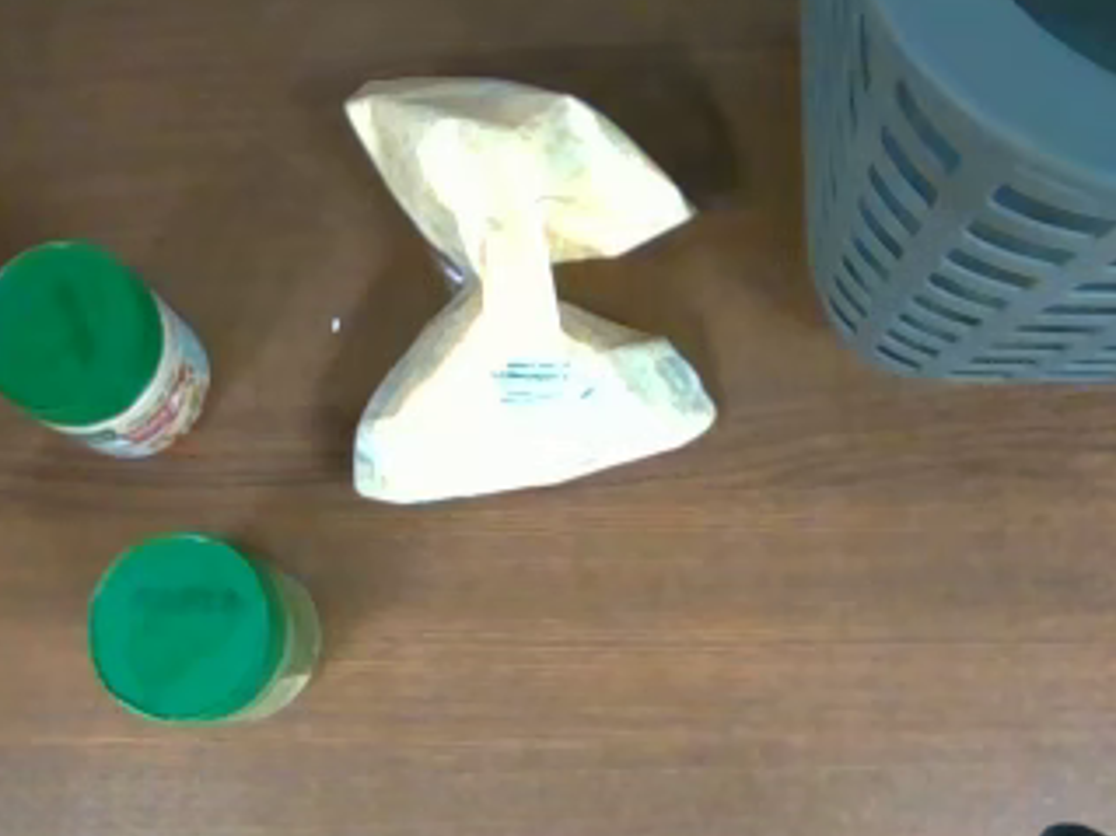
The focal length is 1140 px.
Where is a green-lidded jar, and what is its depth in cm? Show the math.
Pixel: (201, 620)
Edge pixels: (204, 536), (204, 722)
Span in the image = 722 - 536 = 186 px
Actual span ≈ 6.3 cm
Distance = focal length · actual span / span in the image = 1140 · 6.3 / 186 = 38.6 cm
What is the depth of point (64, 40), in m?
0.535
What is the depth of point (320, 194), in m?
0.502
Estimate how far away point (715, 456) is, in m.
0.458
